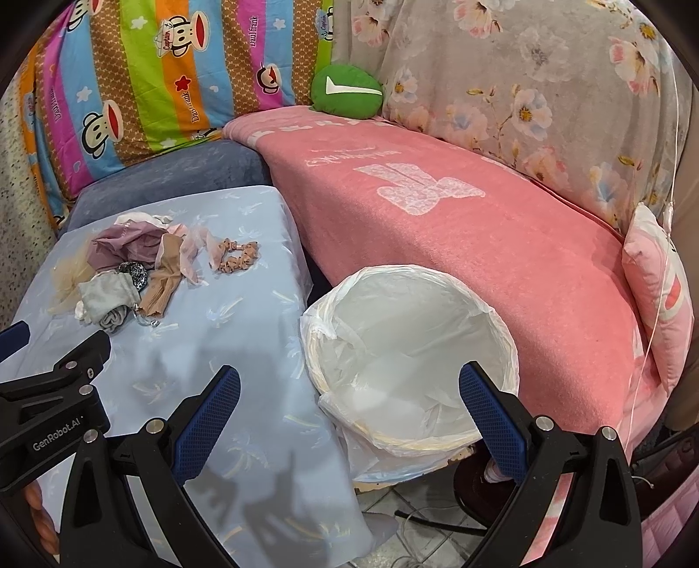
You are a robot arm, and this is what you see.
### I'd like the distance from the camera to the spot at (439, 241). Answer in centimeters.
38.6

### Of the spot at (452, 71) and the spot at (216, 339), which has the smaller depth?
spot at (216, 339)

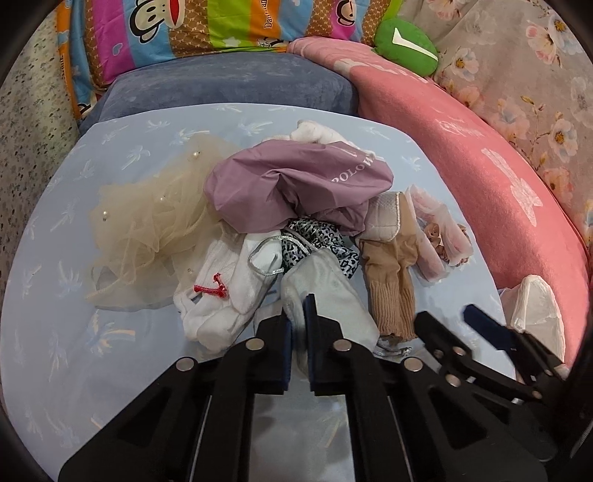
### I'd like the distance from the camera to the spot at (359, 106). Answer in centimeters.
59.3

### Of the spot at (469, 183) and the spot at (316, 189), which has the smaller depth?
spot at (316, 189)

